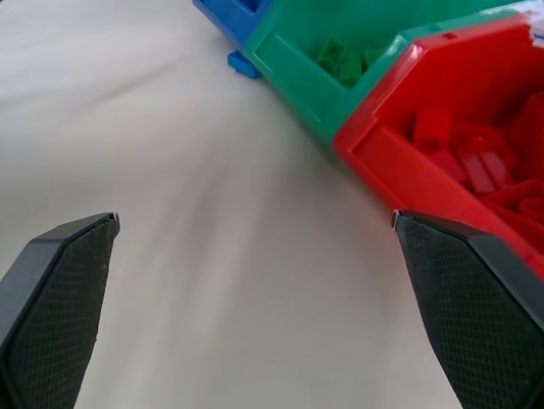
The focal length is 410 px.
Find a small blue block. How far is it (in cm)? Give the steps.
Location: (242, 65)
Opposite edges: (230, 54), (254, 78)
Size in pixels = √((254 - 230)² + (78 - 54)²) = 34 px
Real size ≈ 2.8 cm
Distance from the camera = focal length · real size / size in pixels = 410 · 2.8 / 34 = 33.8 cm
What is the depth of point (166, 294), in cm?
20.3
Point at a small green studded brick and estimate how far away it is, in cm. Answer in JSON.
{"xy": [329, 59], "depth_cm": 30.6}
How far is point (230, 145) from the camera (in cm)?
28.2
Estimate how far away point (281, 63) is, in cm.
27.8
